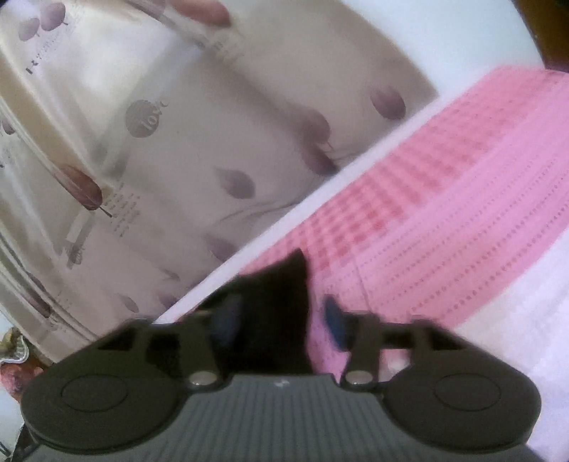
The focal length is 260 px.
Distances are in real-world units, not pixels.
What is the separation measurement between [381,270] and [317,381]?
0.657 ft

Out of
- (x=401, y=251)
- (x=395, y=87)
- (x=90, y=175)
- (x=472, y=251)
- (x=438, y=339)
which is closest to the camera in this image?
(x=438, y=339)

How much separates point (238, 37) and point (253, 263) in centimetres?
37.5

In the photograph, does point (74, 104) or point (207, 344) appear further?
point (74, 104)

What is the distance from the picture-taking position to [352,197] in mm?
371

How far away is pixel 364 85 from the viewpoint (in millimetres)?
366

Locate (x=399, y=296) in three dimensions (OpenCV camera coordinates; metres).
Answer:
(0.097, 0.050, 0.198)

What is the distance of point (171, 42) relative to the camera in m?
0.336

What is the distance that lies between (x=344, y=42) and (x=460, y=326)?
409 mm

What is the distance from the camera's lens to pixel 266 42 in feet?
1.050

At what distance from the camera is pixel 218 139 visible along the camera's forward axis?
0.440 metres

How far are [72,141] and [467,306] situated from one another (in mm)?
688

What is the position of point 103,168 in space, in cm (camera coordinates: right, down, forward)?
(-37.5, -14.2, 45.7)

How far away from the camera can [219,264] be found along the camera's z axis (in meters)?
0.586

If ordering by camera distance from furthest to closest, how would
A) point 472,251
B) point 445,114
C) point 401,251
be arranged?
1. point 445,114
2. point 401,251
3. point 472,251

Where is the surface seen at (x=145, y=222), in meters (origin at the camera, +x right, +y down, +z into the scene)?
(-0.294, -0.028, 0.524)

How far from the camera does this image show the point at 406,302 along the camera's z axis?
0.617 ft

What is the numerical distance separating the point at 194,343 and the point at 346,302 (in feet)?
0.636

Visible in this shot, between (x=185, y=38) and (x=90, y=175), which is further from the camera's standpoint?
(x=90, y=175)

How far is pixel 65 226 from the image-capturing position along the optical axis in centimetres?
53.7

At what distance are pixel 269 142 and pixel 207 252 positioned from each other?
0.276 meters

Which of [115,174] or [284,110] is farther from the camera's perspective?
[115,174]

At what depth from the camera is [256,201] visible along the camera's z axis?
0.503 m
